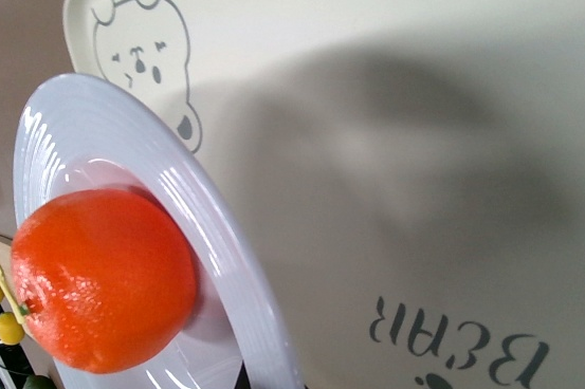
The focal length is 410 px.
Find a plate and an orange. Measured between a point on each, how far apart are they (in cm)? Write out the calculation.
Plate: pixel (86, 133), depth ≈ 14.3 cm
Orange: pixel (104, 264), depth ≈ 14.0 cm
Gap across the image ≈ 4.7 cm
Depth gap = 14.3 - 14.0 = 0.3 cm
Total distance = √(gap across the image² + depth gap²) = √(4.7² + 0.3²) = 4.7 cm
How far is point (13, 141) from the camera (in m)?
0.505
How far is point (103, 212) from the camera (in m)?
0.148
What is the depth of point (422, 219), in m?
0.179
